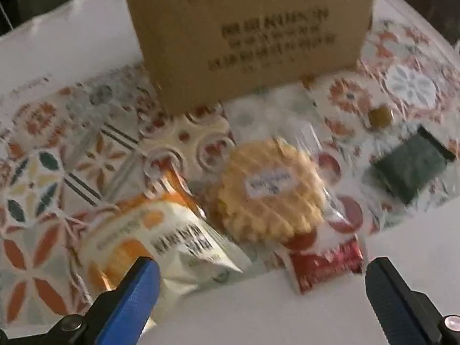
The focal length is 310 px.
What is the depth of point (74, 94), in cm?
32.8
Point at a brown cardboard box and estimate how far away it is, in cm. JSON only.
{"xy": [236, 7], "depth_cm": 21.9}
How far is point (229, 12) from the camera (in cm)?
22.1
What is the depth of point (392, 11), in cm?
42.7
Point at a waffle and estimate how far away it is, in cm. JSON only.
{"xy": [270, 189], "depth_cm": 23.8}
